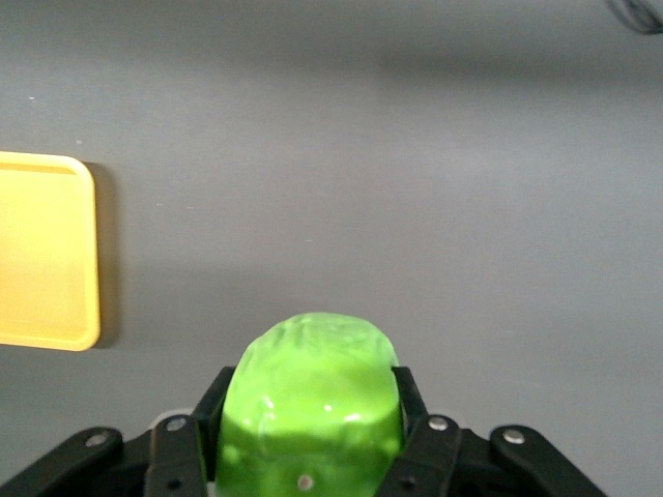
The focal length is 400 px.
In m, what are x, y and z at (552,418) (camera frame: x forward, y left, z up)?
(0.549, -0.302, -0.233)

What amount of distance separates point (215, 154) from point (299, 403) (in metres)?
0.452

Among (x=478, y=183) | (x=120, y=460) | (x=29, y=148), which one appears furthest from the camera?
(x=29, y=148)

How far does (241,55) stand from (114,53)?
166mm

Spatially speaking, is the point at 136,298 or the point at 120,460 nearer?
the point at 120,460

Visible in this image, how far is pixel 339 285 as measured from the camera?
21.19 inches

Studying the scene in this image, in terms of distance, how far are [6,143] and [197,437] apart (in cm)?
62.1

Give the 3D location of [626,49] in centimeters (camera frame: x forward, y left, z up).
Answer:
(46.4, -34.1, 23.5)

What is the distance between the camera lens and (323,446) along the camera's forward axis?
0.122 metres

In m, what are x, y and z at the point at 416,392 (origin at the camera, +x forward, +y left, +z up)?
(0.135, -0.028, -0.048)

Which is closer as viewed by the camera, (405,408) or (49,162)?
(405,408)

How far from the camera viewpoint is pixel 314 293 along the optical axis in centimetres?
54.3

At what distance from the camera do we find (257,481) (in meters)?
0.120

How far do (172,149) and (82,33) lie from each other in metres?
0.182

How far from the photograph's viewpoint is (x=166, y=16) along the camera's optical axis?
0.495 metres

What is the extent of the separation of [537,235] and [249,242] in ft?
1.224

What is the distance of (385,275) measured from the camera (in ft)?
1.743

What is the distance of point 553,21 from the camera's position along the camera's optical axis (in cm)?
46.4

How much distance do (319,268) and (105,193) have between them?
309mm

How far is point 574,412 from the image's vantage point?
54.5cm

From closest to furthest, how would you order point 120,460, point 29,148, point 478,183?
point 120,460 < point 478,183 < point 29,148

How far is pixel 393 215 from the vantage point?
517 millimetres

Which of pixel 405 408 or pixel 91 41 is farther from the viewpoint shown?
pixel 91 41
